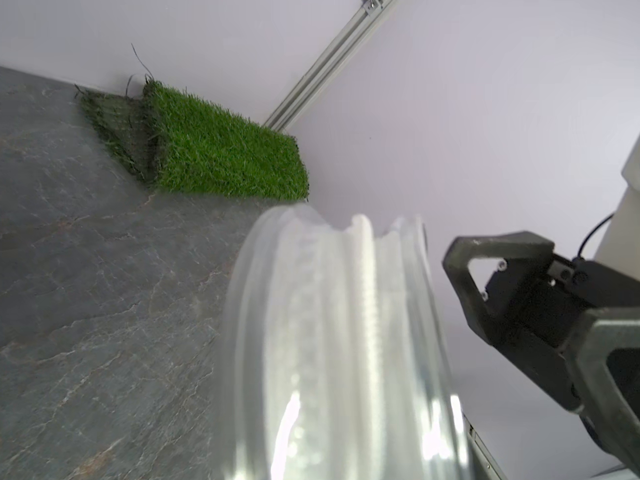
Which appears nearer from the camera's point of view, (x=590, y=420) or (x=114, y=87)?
(x=590, y=420)

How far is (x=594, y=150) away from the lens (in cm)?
54.6

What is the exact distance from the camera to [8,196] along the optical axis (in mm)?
353

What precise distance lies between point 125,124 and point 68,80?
0.091 m

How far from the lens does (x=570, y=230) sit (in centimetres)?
57.6

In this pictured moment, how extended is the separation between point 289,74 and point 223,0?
23.2 cm

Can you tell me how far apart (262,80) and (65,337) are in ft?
1.855

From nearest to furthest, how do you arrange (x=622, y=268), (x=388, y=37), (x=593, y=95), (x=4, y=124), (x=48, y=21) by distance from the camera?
(x=622, y=268), (x=4, y=124), (x=48, y=21), (x=593, y=95), (x=388, y=37)

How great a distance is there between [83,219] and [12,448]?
0.203 m

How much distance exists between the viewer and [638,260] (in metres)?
0.132

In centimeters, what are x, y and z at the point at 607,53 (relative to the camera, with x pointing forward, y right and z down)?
(52.2, 51.5, -31.4)

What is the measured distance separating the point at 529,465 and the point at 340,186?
0.704 m

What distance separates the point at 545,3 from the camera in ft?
1.831

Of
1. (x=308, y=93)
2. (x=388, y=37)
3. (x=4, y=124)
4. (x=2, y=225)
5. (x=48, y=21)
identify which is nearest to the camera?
(x=2, y=225)

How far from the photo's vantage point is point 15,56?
448 millimetres

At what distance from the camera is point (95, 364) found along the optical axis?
0.317 meters

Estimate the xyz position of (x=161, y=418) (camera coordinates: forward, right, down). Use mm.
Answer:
(325, -138, 148)

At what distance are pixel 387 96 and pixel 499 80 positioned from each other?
231 millimetres

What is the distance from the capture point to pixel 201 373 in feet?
1.222

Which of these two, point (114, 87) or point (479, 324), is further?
point (114, 87)

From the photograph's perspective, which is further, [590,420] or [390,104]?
[390,104]

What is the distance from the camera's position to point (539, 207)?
598 mm

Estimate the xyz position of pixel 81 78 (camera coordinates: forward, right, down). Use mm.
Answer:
(508, -321, -208)
